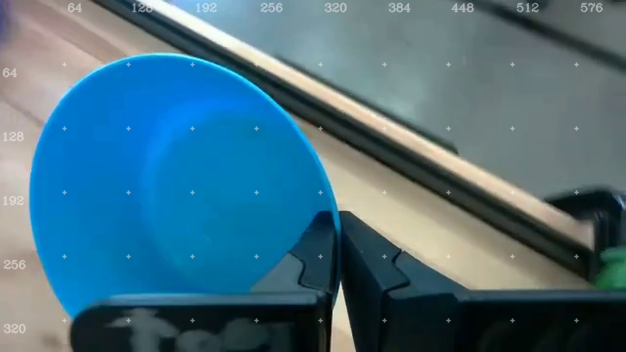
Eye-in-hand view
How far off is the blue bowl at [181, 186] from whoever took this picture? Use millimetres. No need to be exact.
About 149 millimeters
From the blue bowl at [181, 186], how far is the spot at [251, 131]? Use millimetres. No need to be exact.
About 44 millimeters
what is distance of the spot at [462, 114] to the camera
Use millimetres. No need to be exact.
About 1237 millimeters
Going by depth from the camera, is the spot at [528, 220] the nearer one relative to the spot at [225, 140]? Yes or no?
No
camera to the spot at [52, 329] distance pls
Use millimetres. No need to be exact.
About 267 millimeters
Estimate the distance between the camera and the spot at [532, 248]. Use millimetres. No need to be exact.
About 268 millimeters
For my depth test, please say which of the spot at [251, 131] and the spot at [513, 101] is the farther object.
The spot at [513, 101]
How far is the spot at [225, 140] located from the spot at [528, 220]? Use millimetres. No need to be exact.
About 259 millimeters
